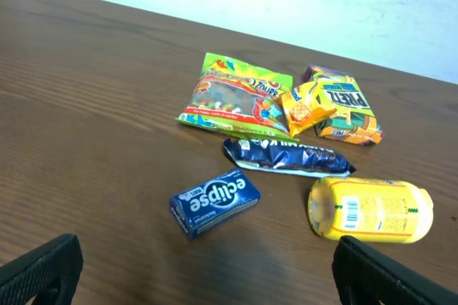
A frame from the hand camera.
### Looking at this frame, how far are the fingertips from the container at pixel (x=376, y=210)?
196 mm.

### Would a move to the left bring the gripper in line with the blue packet at pixel (x=270, y=156)? Yes or no?
No.

### I need to center on the Haribo packet at pixel (x=232, y=108). Shift left or right?
Right.

### From the tips of the fingers, how far forward along the approach axis is the Haribo packet at pixel (x=232, y=108)?
257 mm.

### The blue packet at pixel (x=270, y=156) — how far ahead of the fingertips along the approach axis?
196 mm.

